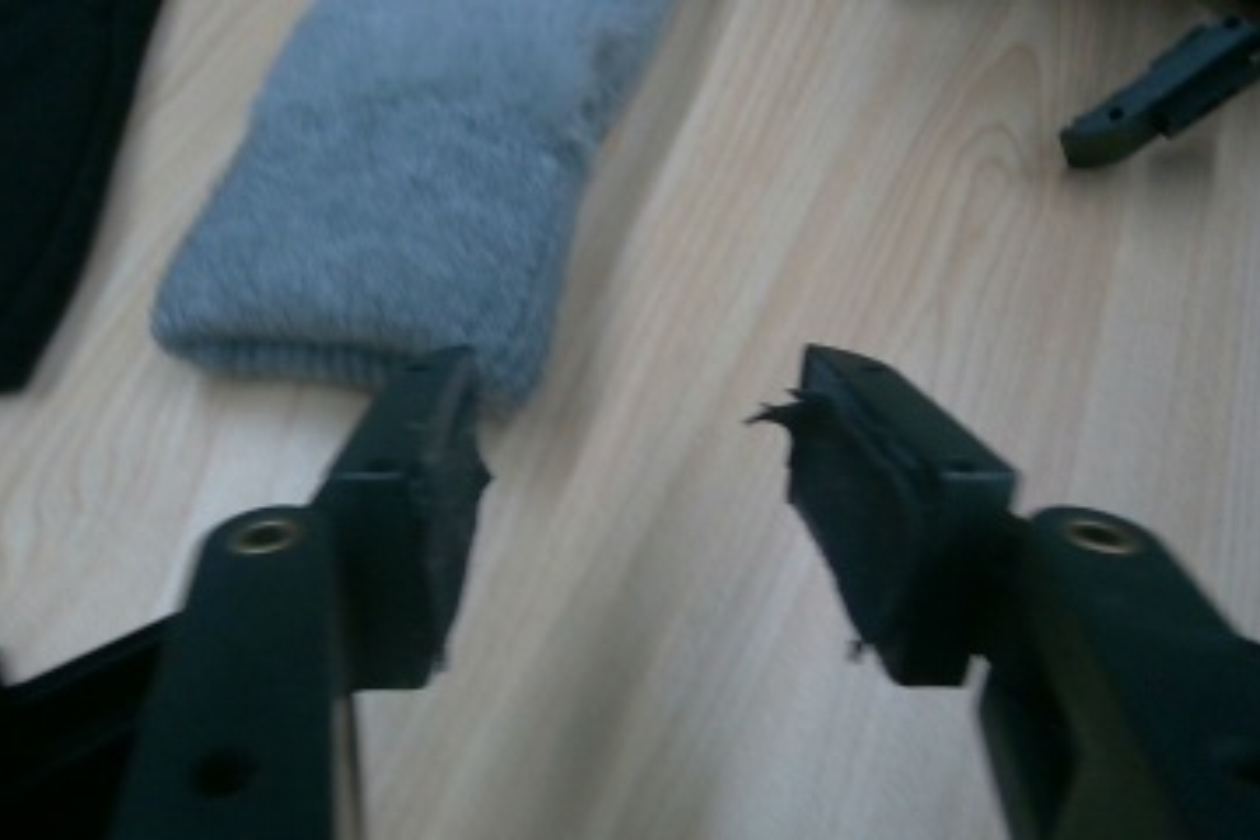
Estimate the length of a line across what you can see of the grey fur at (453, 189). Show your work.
True size ≈ 8.0 cm
Opposite edges: (253, 120), (570, 230)
Size in the image = √((570 - 253)² + (230 - 120)²) = 336 px
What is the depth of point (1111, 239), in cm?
19.5
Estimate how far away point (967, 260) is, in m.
0.191
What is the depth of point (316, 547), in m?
0.072
